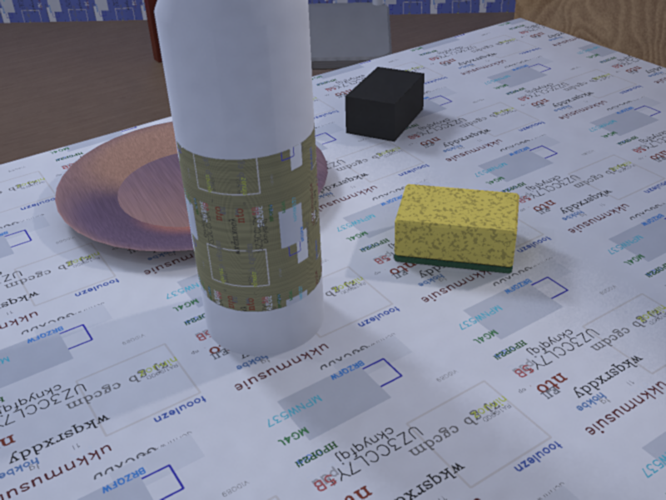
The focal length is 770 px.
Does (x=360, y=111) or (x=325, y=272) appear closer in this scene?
(x=325, y=272)

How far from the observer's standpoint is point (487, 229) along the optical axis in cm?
58.8

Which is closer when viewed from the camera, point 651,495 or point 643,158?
point 651,495

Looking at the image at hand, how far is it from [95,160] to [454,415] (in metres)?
0.459

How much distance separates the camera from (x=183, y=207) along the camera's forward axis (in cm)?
69.8

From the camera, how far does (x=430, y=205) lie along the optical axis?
0.619 metres

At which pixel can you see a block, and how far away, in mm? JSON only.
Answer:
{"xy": [385, 103], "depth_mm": 781}

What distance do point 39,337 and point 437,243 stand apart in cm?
30.9

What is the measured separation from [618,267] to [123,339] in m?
0.386

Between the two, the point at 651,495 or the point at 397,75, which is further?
the point at 397,75

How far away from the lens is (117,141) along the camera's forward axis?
2.595ft

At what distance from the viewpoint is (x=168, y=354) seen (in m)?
0.542

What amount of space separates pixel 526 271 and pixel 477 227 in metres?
0.057

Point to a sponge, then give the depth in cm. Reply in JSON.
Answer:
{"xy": [457, 227], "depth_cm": 59.3}

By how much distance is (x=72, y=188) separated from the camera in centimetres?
71.5

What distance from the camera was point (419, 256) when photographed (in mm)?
615

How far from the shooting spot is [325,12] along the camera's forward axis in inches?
80.28

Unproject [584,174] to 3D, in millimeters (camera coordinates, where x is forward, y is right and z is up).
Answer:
(731, 240, 72)

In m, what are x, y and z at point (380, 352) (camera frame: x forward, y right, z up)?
(0.536, 0.033, -0.072)
